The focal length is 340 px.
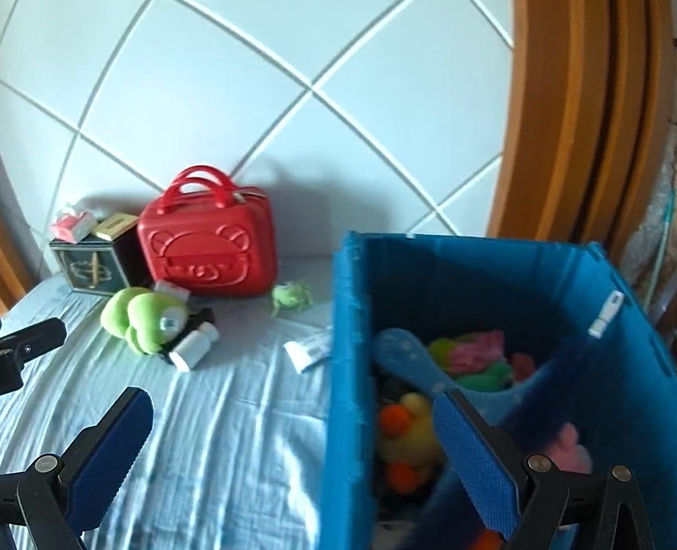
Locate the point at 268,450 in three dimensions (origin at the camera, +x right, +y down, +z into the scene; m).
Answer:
(-0.109, 0.287, 0.494)

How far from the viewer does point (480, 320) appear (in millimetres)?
502

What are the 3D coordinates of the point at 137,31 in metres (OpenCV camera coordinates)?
(-0.419, -0.557, 0.512)

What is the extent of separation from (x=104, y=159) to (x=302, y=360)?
71.2cm

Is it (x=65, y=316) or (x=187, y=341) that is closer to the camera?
(x=187, y=341)

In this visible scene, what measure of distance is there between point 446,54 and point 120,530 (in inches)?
43.04

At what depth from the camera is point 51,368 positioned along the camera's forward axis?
57.4cm

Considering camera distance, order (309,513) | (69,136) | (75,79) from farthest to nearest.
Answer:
(69,136)
(75,79)
(309,513)

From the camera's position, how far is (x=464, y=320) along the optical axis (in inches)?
19.74

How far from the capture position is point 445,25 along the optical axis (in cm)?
56.2

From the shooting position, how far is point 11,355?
97mm

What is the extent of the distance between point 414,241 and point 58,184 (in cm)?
95.8

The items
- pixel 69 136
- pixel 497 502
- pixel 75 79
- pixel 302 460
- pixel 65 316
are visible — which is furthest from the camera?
pixel 65 316

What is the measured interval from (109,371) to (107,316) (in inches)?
4.83

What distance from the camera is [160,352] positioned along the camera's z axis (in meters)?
0.612

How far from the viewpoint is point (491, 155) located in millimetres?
756

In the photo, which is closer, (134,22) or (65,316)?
(134,22)

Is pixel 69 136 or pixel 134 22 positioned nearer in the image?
pixel 134 22

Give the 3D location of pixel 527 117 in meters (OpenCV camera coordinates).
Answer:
(0.406, -0.328, 0.582)

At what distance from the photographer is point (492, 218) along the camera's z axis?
0.784 meters

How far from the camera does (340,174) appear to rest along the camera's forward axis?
2.566 ft

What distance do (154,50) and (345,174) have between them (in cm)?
53.9

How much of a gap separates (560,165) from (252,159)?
0.717 meters
